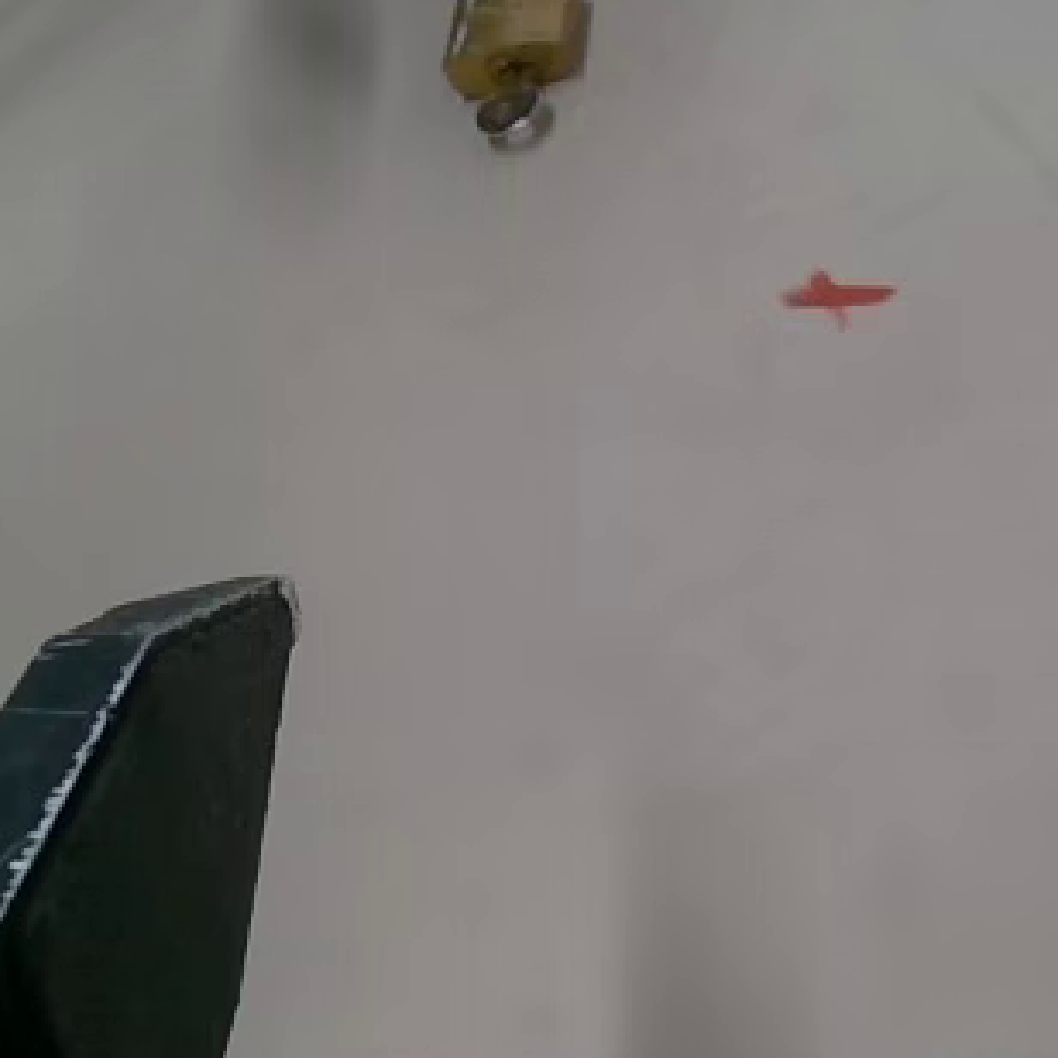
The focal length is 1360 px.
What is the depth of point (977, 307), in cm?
18.8
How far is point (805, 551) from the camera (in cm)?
17.6
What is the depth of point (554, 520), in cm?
19.2
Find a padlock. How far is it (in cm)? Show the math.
Position in the image: (520, 12)
Edge pixels: (455, 15), (589, 15)
Span in the image = 589 - 455 = 134 px
Real span ≈ 2.6 cm
Distance from the camera = focal length * real span / span in the image = 1360 * 2.6 / 134 = 26.4 cm
